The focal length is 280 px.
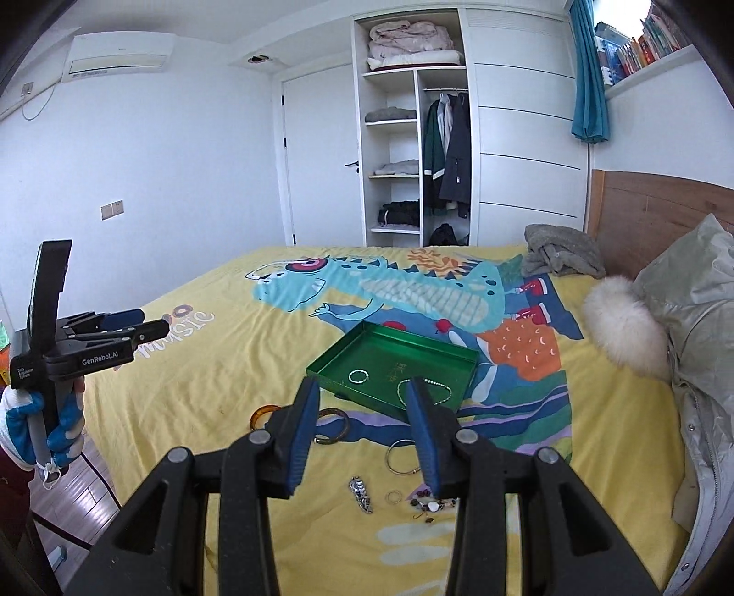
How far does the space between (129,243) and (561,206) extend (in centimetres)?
274.4

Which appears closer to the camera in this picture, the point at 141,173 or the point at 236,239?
the point at 141,173

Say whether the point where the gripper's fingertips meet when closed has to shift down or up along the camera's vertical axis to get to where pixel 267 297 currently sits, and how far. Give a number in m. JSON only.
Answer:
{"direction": "up", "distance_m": 0.076}

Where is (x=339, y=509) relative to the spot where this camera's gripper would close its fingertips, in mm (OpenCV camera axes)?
(-34, 246, 193)

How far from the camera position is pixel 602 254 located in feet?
2.495

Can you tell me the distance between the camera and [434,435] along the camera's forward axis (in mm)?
80

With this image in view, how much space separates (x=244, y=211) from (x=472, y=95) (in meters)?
2.070

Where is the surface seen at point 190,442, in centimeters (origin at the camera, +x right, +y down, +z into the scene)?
(-32.5, 25.1, 41.3)

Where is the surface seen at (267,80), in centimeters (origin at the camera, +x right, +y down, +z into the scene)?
(-96.7, -230.7, 200.8)

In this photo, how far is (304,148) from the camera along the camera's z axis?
2.332 metres

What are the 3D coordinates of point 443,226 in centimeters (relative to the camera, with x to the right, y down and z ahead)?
(56.9, -58.7, 188.6)

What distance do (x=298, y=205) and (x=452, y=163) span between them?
167.4 cm

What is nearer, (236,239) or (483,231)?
(483,231)

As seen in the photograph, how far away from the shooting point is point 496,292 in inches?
34.55

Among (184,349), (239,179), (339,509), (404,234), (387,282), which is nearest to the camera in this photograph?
(339,509)

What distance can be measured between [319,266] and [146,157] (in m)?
1.573

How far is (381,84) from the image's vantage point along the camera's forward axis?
156.9 cm

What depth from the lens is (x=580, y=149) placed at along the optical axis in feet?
3.463

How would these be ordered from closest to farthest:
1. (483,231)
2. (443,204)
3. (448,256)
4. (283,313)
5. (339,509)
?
1. (339,509)
2. (283,313)
3. (448,256)
4. (483,231)
5. (443,204)

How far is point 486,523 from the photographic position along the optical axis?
0.045 meters

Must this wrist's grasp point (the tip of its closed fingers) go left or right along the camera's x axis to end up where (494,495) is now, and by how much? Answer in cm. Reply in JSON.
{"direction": "right", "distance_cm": 3.2}

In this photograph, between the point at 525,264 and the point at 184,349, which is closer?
the point at 184,349

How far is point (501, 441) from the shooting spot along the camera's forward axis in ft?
1.254

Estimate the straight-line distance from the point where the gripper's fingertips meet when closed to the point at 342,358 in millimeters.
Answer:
509

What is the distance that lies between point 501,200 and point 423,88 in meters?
0.942

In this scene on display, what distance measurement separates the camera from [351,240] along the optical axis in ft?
8.479

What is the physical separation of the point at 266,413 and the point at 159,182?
6.320 feet
